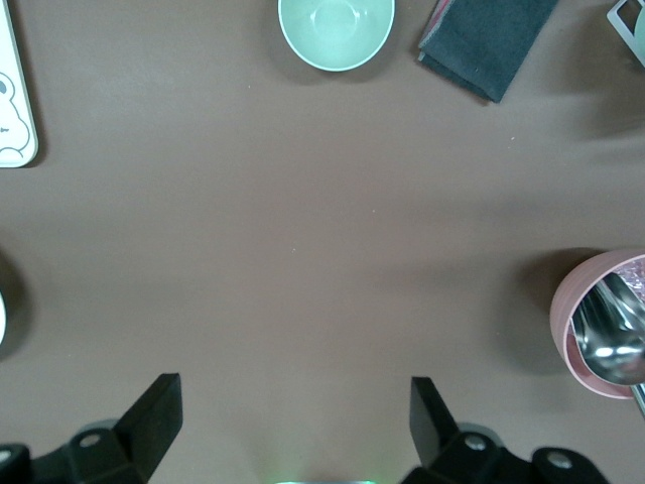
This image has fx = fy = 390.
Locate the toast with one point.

I can't tell, because I don't see any toast.

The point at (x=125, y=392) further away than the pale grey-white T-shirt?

I don't see any pale grey-white T-shirt in this image.

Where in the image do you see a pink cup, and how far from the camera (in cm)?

(x=568, y=311), 45.9 cm

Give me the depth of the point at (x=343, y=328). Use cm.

about 56.4 cm

